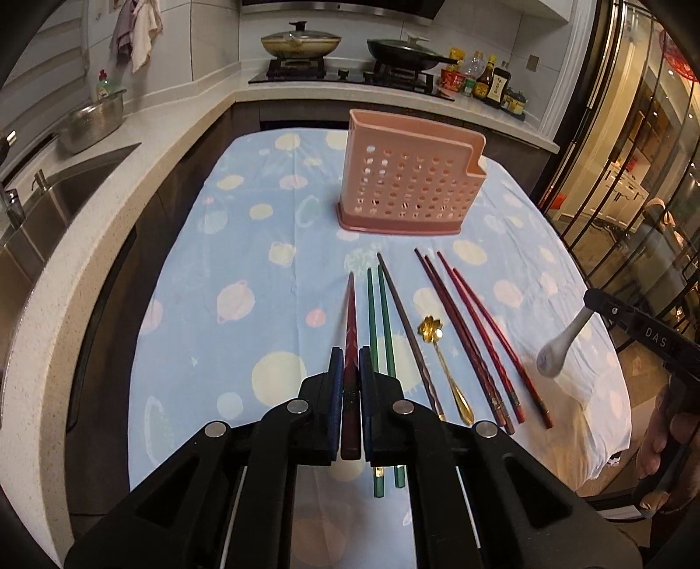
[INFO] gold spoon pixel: [442, 363]
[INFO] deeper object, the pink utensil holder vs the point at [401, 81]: the point at [401, 81]
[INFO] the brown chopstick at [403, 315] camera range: 27.7 cm
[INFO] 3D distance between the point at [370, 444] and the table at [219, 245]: 31.0 cm
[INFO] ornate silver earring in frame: no
